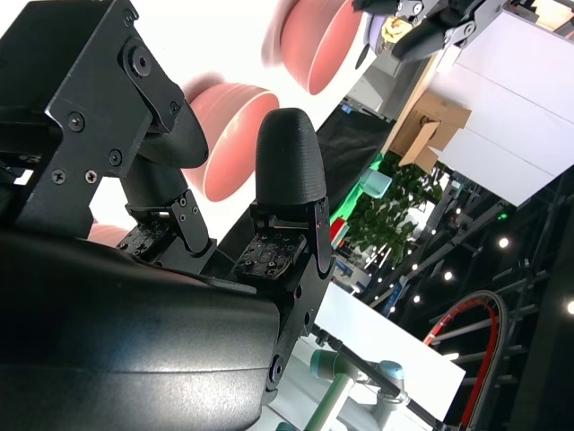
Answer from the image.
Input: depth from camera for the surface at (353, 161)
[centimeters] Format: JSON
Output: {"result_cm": 112.9}
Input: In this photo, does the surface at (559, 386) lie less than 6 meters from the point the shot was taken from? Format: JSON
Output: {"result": true}
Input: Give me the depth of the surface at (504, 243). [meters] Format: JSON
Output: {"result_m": 4.476}
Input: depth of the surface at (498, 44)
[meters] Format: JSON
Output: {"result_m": 1.824}
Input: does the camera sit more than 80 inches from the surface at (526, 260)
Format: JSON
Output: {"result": true}
